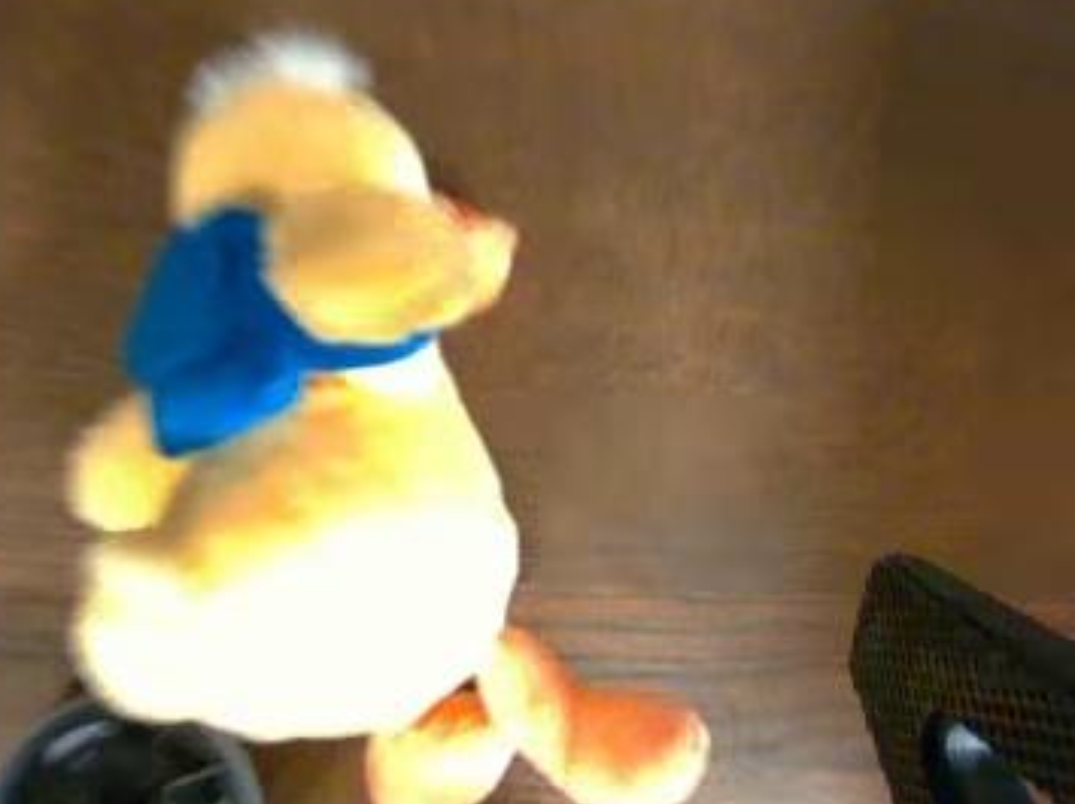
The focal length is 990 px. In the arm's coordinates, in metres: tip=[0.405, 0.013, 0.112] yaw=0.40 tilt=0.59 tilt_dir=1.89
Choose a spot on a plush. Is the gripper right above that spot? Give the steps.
Plush: at (283, 486)
Spot straight below the gripper: (369, 528)
Offset right in the picture ≈ -0.015 m
Offset up in the picture ≈ 0.006 m
Picture right, in the arm's axes = (cos(yaw), sin(yaw)) = (cos(0.40), sin(0.40)) = (0.921, 0.389)
Picture up, in the arm's axes = (-sin(yaw), cos(yaw)) = (-0.389, 0.921)
Move = offset right * picture right + offset up * picture up = -0.015 * (0.921, 0.389) + 0.006 * (-0.389, 0.921) = (-0.016, 0.000) m
New position = tip + move = (0.405, 0.013) + (-0.016, 0.000) = (0.389, 0.013) m
Distance to move = sqrt((-0.016)^2 + 0.000^2) = 0.016 m
Lined up (within 0.02 m)? 0.016 < 0.02, so yes
